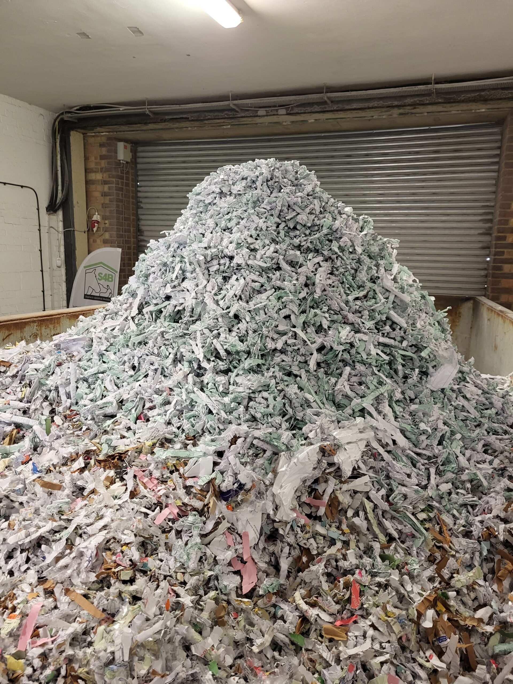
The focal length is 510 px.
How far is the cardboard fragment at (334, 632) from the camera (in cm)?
83.5
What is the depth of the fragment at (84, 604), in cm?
88.7
